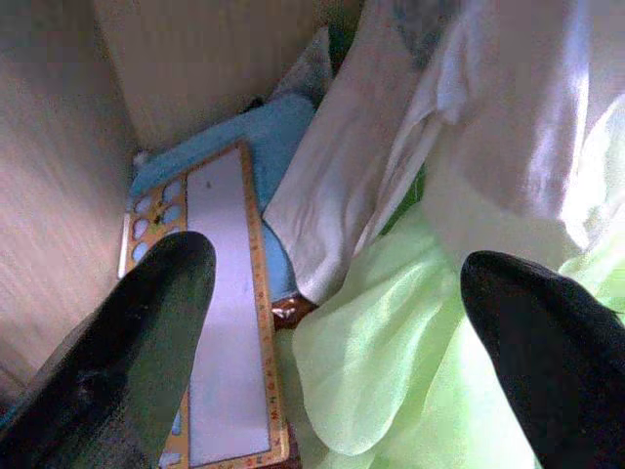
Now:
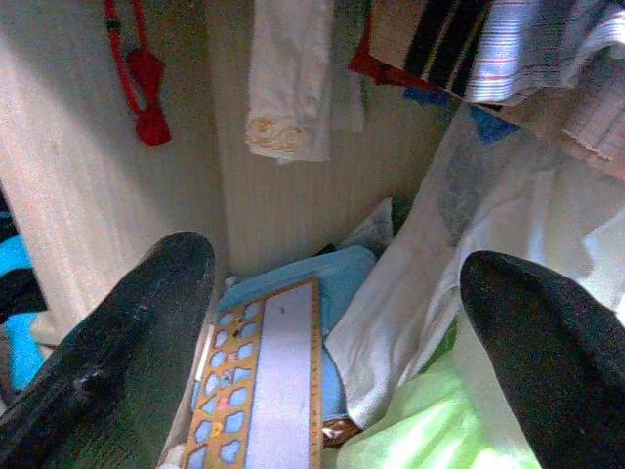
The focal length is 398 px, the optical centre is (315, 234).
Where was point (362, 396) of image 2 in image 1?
[313, 269]
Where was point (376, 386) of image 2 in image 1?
[329, 256]
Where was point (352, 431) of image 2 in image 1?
[305, 308]
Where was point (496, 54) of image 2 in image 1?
out of view
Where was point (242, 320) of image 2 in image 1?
[163, 204]
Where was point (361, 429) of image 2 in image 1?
[316, 305]
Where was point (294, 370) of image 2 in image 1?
[231, 252]
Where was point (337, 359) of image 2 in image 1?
[280, 232]
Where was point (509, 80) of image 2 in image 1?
out of view
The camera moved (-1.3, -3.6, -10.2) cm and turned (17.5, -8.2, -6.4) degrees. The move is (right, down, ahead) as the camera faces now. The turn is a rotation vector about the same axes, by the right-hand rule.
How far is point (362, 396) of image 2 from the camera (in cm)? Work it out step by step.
In image 1: (313, 269)
Lens distortion: small
With the camera's turn undone = (313, 269) rotated by (-17.5, 8.2, 6.4) degrees = (361, 403)
Disparity in y = 403 - 396 = 7 px, too small to triangulate
Depth ≈ 47.2 cm
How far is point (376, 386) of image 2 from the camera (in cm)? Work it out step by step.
In image 1: (329, 256)
Lens distortion: small
With the camera's turn undone = (329, 256) rotated by (-17.5, 8.2, 6.4) degrees = (380, 390)
Disparity in x = 380 - 376 = 4 px, too small to triangulate
Depth ≈ 46.5 cm
